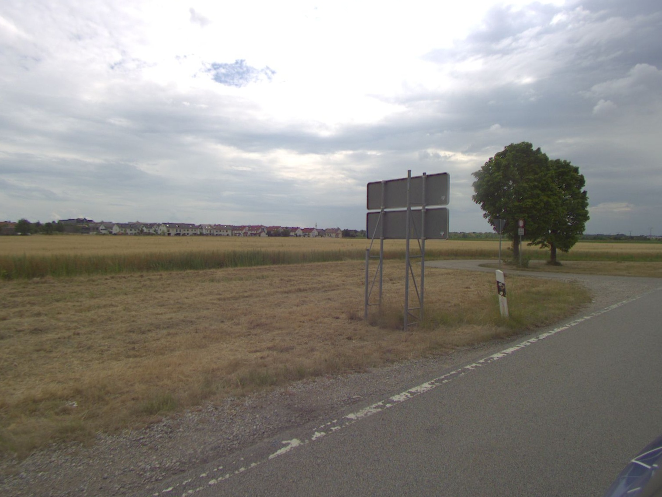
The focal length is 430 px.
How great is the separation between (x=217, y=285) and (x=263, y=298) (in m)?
3.02

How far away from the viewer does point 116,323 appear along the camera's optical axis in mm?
8150

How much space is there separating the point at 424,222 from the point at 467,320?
1.98 metres

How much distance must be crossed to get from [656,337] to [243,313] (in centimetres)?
745

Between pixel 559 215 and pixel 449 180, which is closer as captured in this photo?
pixel 449 180

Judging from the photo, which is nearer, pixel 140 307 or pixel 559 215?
pixel 140 307

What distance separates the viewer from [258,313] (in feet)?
31.8

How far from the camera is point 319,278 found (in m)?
16.7

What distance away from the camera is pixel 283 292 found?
13081 millimetres

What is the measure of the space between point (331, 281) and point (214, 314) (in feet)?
22.6

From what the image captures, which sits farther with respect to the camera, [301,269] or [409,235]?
[301,269]

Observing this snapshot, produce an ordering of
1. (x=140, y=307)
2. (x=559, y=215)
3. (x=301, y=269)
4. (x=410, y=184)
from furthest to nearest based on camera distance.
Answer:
(x=559, y=215), (x=301, y=269), (x=140, y=307), (x=410, y=184)

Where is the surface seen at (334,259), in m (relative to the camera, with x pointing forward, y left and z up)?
(30.25, -0.22, -0.72)

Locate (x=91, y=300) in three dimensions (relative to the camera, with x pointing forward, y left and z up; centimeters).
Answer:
(1041, 598, -126)

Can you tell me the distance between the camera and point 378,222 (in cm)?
971

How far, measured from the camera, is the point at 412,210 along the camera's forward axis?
9099 mm

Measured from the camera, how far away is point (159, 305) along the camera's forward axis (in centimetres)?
1020

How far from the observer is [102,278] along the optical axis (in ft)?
51.1

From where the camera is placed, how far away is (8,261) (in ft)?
50.8

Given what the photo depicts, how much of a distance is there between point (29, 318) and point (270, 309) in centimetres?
497

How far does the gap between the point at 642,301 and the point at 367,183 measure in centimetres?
806

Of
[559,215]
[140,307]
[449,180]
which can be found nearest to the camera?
[449,180]

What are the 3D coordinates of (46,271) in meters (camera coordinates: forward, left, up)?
(15.97, 11.02, -0.85)
